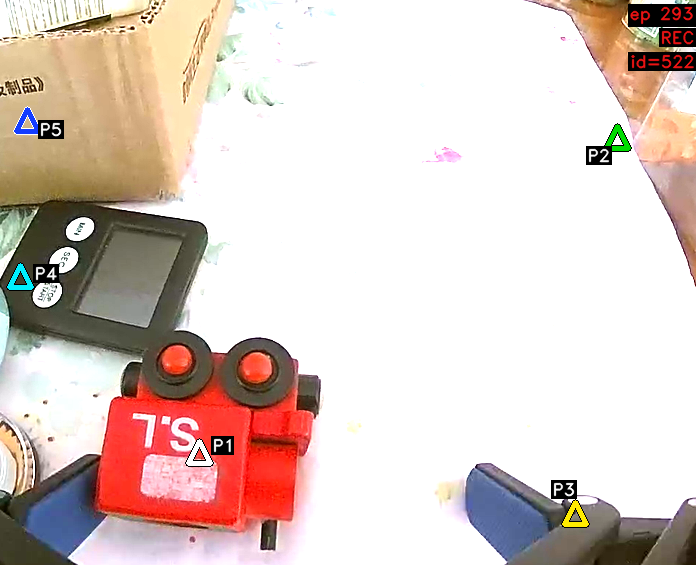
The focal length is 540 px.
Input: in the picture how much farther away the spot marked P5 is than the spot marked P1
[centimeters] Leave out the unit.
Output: 3
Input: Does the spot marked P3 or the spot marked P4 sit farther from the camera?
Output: spot marked P4
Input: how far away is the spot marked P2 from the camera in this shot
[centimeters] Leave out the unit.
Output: 26
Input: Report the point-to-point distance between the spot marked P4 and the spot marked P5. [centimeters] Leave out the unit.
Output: 5
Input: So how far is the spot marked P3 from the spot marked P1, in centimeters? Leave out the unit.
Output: 8
